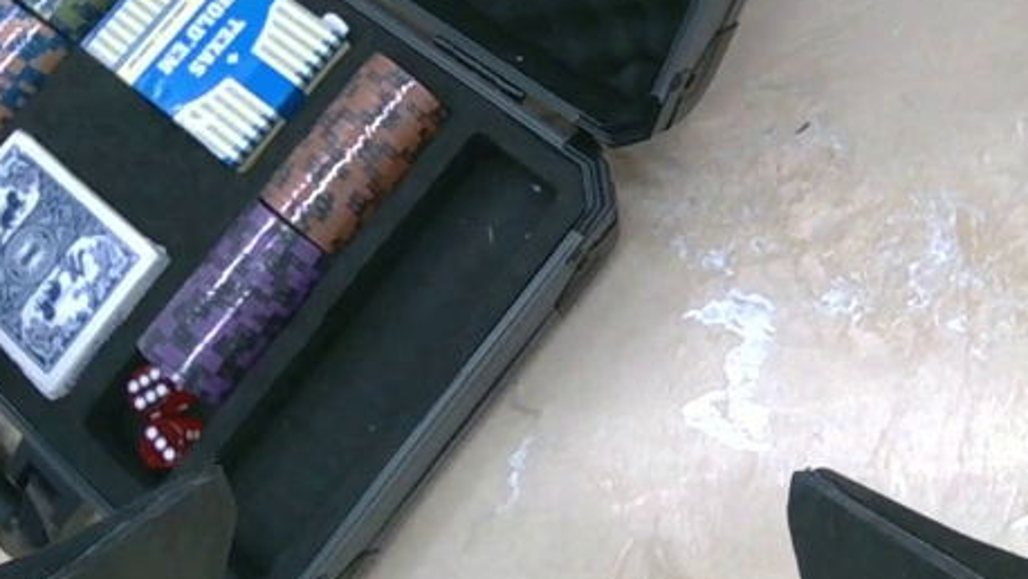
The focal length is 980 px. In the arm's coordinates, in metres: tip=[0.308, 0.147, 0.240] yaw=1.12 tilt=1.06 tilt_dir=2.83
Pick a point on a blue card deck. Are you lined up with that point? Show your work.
Blue card deck: at (34, 256)
Going straight down, the gripper lands at: (659, 530)
Offset right in the image ≈ -0.225 m
Offset up in the image ≈ 0.101 m
Image right, in the arm's axes = (cos(yaw), sin(yaw)) = (cos(1.12), sin(1.12)) = (0.436, 0.900)
Image up, in the arm's axes = (-sin(yaw), cos(yaw)) = (-0.900, 0.436)
Move = offset right × image right + offset up × image up = -0.225 × (0.436, 0.900) + 0.101 × (-0.900, 0.436) = (-0.189, -0.158) m
Goal = tip + move = (0.308, 0.147) + (-0.189, -0.158) = (0.119, -0.011) m
Distance to move = √((-0.189)² + (-0.158)²) = 0.246 m
Lined up (within 0.02 m)? 0.246 ≥ 0.02, so no
